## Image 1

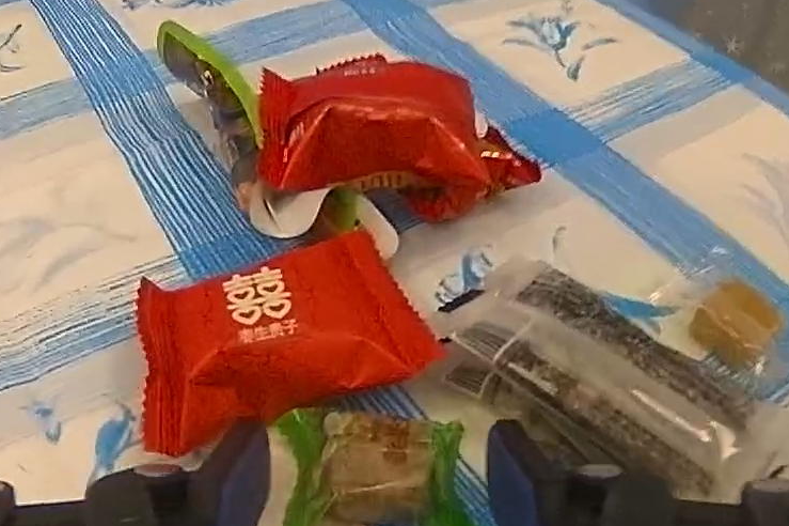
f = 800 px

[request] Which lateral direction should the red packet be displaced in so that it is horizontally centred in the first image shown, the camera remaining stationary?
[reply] right
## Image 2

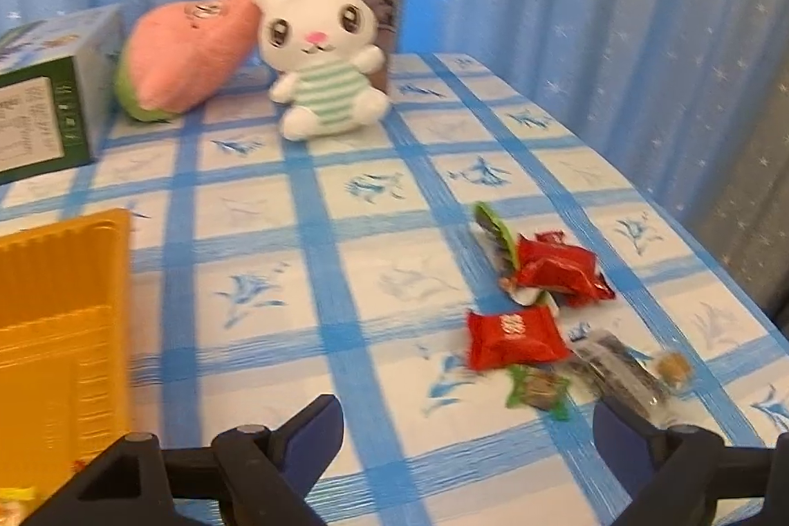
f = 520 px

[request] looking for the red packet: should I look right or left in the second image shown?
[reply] right
